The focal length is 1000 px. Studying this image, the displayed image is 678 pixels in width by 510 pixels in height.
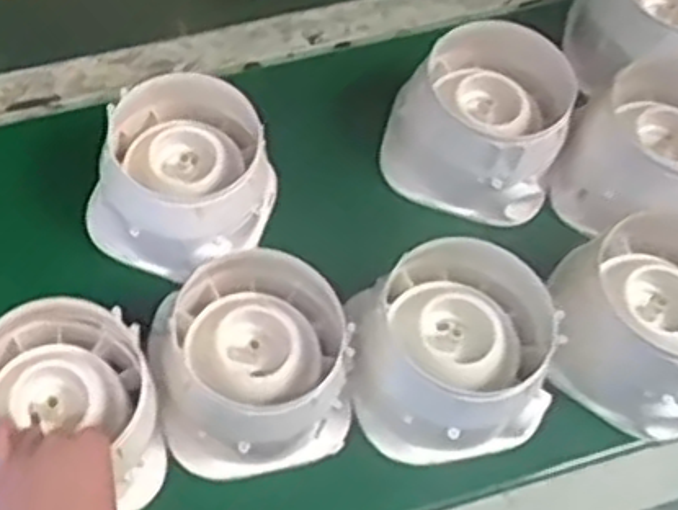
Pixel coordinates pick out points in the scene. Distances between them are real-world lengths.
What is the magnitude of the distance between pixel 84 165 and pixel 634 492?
1.494 feet

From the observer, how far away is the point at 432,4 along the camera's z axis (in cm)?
91.7

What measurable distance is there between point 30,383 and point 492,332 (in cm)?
31.5

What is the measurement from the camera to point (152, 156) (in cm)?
74.7

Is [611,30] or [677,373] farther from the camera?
[611,30]

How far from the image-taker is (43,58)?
2.798ft

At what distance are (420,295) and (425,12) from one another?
302 mm

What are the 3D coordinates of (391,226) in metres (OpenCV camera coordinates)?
(0.041, -0.025, 0.846)

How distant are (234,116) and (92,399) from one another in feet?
0.812

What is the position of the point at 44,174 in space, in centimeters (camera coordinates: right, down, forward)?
(-22.9, -6.2, 75.7)

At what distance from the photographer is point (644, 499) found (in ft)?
2.407

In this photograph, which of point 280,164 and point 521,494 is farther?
point 280,164

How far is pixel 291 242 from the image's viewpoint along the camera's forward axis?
0.878m

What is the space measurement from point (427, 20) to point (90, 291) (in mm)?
389

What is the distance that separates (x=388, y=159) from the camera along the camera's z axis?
2.768 ft

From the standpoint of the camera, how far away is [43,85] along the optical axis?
2.685 feet

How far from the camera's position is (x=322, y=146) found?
83.2 cm

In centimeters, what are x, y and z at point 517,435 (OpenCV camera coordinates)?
(11.9, 12.3, 73.4)

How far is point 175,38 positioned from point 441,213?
0.270 metres

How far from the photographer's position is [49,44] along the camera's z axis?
2.812 feet

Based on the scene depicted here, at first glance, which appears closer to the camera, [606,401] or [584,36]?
[606,401]
